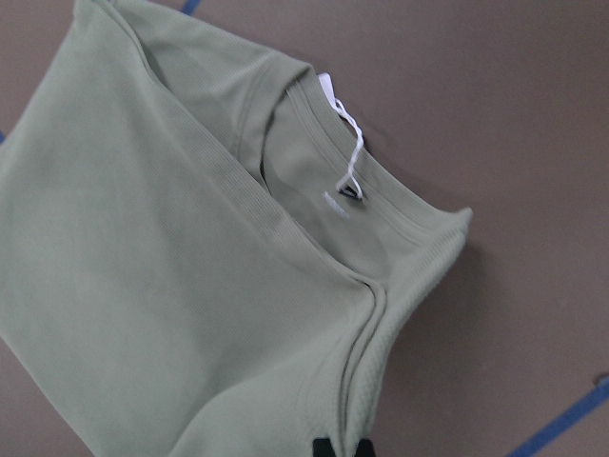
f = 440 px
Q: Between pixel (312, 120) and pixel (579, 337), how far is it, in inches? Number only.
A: 9.0
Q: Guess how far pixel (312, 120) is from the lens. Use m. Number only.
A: 0.315
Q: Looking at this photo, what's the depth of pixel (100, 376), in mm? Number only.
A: 368
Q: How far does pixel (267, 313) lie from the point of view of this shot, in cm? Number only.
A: 33.0
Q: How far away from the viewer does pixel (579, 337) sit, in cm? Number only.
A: 28.3
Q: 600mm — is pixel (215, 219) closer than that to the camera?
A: Yep
